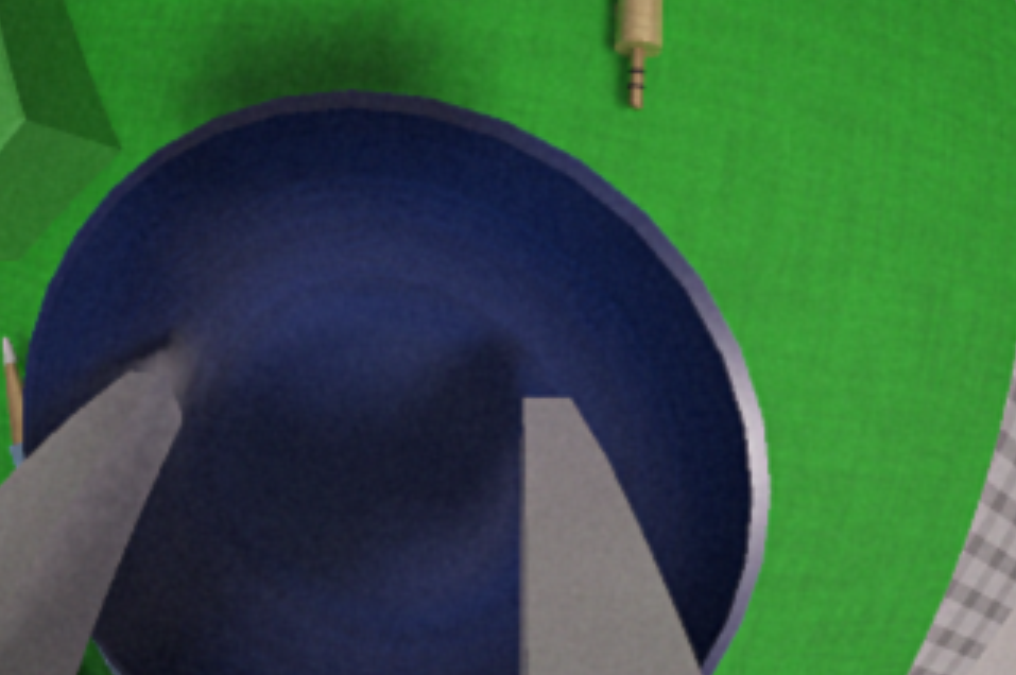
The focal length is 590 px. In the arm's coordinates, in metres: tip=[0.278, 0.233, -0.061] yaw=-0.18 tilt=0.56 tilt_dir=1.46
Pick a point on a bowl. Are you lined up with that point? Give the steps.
Bowl: pixel (386, 431)
Where the gripper would land: (368, 387)
Error right in the image ≈ 0.004 m
Error up in the image ≈ -0.010 m
Image right, in the arm's axes = (cos(yaw), sin(yaw)) = (cos(-0.18), sin(-0.18)) = (0.984, -0.179)
Image up, in the arm's axes = (-sin(yaw), cos(yaw)) = (0.179, 0.984)
Move = error right · image right + error up · image up = 0.004 · (0.984, -0.179) + (-0.010) · (0.179, 0.984) = (0.002, -0.011) m
New position = tip + move = (0.278, 0.233) + (0.002, -0.011) = (0.280, 0.222) m
Distance to move = √(0.002² + (-0.011)²) = 0.011 m
Lined up (within 0.02 m)? 0.011 < 0.02, so yes
